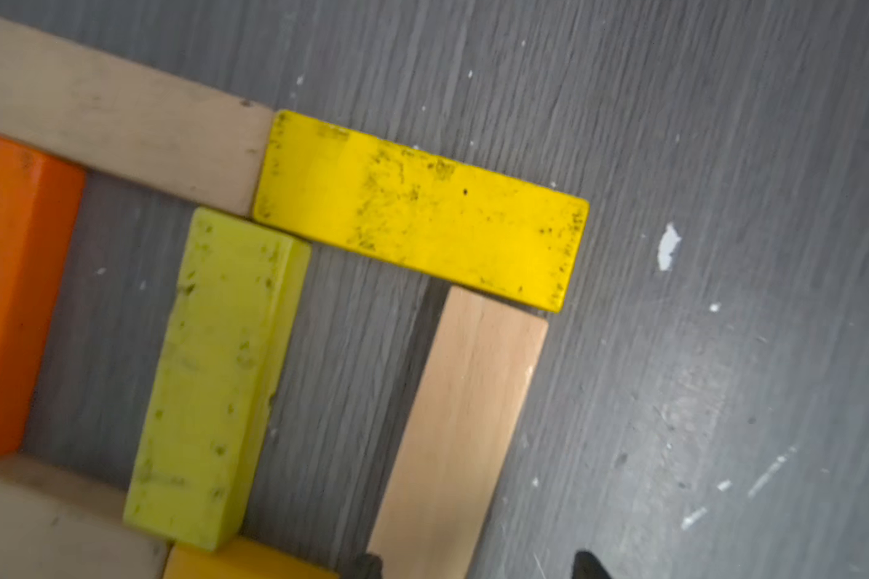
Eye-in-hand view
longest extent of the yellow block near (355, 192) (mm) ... 88
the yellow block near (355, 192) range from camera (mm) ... 112
